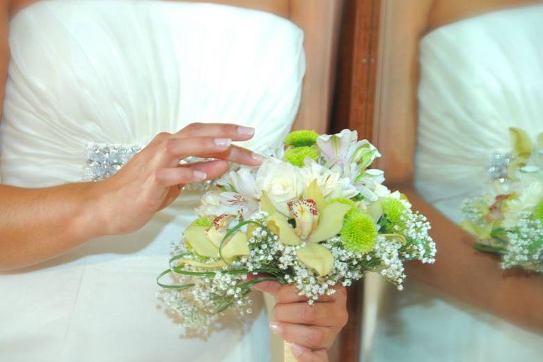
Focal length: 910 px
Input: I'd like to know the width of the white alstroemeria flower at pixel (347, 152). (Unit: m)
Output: 0.057 meters
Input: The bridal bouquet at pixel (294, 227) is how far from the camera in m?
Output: 0.821 meters
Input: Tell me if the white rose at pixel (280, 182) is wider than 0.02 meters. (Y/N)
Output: Y
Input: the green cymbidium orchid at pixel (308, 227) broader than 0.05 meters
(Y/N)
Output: Y
